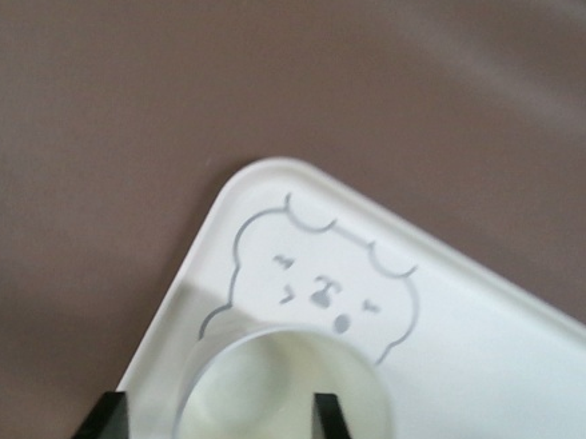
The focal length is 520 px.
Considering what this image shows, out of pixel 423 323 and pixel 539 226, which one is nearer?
pixel 423 323

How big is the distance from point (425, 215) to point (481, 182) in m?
0.037

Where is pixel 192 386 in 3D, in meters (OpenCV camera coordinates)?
(-0.040, 0.067, 0.202)

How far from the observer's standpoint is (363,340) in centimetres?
25.6

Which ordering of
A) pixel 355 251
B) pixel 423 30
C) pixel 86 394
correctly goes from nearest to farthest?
pixel 86 394 → pixel 355 251 → pixel 423 30

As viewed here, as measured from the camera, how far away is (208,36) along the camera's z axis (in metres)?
0.246

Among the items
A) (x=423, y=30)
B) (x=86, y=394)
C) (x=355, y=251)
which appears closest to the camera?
(x=86, y=394)

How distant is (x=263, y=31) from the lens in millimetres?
254

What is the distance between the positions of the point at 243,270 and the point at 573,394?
19.6cm

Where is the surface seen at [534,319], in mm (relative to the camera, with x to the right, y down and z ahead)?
(128, 54, 284)

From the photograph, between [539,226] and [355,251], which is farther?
[539,226]

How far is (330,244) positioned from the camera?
0.829 feet

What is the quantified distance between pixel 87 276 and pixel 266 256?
0.082 meters

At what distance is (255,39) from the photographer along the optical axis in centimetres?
25.3

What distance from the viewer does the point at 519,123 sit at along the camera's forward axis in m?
0.292

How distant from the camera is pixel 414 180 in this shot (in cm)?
27.2

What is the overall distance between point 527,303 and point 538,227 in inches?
1.70

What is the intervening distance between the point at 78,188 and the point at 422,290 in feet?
0.571

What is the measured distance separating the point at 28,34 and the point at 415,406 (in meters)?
0.255

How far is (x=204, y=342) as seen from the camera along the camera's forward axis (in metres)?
0.232

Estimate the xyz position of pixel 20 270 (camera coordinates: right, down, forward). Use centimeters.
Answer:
(-11.9, 2.2, 21.7)

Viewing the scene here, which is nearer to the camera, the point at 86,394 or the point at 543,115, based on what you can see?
the point at 86,394

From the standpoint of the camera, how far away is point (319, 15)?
0.263 metres
